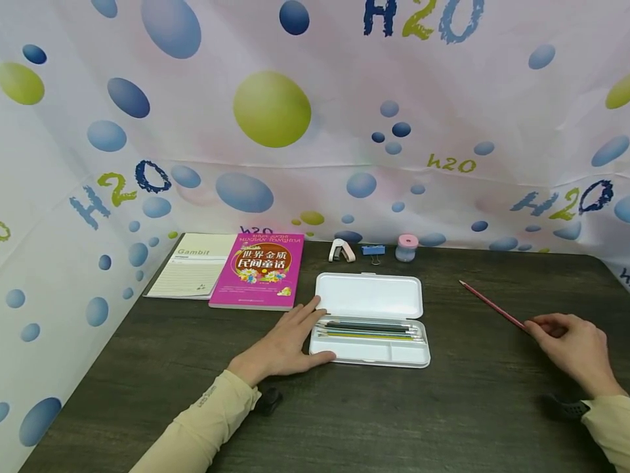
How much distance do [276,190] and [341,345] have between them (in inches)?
13.77

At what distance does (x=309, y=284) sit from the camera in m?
0.653

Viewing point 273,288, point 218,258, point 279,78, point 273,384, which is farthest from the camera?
point 218,258

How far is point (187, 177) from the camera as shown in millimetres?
636

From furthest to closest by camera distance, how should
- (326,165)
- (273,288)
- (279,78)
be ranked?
(273,288)
(326,165)
(279,78)

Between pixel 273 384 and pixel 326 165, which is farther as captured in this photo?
pixel 326 165

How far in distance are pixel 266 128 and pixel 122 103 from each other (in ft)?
0.791

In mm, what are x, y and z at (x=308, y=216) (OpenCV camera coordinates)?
(-14, -50, 685)

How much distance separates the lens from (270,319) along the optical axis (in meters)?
0.590

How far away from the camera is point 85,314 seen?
566mm

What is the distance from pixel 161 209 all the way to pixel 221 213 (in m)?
0.135

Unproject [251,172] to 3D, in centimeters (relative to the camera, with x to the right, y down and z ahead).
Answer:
(-12.3, -13.6, 60.0)

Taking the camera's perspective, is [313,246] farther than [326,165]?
Yes

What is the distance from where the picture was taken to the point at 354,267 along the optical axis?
69.7cm

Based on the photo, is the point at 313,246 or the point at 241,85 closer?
the point at 241,85

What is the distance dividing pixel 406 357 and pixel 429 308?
0.406ft

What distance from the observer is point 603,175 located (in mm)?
547

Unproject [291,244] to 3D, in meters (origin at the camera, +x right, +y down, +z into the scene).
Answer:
(-0.055, 0.020, 0.734)

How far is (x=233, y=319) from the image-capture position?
0.592 metres

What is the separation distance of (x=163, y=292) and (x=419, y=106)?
60.4 centimetres

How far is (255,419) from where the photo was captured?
1.507 feet

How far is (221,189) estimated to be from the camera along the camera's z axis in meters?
0.650

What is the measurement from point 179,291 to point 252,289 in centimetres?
14.9
